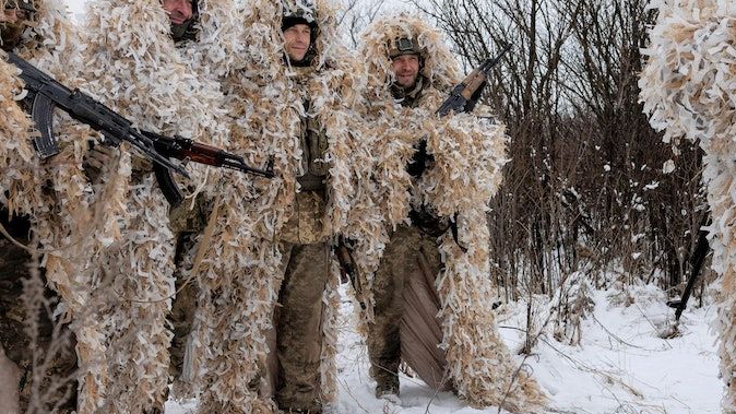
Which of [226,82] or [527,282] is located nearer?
[226,82]

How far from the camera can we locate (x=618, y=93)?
9614mm

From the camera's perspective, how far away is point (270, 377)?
4.68 meters

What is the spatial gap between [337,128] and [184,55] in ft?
3.18

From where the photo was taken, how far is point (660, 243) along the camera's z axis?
945 centimetres

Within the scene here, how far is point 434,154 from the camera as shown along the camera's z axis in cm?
475

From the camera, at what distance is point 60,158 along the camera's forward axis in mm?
3284

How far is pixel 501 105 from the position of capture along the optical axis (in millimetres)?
9422

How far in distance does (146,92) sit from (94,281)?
0.97 meters

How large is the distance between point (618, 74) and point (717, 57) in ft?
25.9

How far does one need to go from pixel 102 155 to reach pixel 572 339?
4.47 m

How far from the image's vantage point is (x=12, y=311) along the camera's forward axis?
3237 mm

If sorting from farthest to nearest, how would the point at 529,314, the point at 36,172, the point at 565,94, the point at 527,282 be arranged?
1. the point at 565,94
2. the point at 527,282
3. the point at 529,314
4. the point at 36,172

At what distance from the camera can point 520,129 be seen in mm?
9096

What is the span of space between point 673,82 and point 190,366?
3008mm

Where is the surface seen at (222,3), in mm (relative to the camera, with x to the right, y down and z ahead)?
(-828, -1157, 4308)

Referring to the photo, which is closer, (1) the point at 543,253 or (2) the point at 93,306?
(2) the point at 93,306

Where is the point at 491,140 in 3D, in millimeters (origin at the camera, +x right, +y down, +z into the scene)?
(792, -429, 4854)

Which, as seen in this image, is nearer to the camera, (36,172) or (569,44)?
(36,172)

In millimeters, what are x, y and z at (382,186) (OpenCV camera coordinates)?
(93, -134, 4770)

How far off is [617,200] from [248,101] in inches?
225

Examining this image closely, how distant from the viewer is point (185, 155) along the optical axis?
3707 mm

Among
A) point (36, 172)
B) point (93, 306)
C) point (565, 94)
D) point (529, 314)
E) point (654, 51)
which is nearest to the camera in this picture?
point (93, 306)
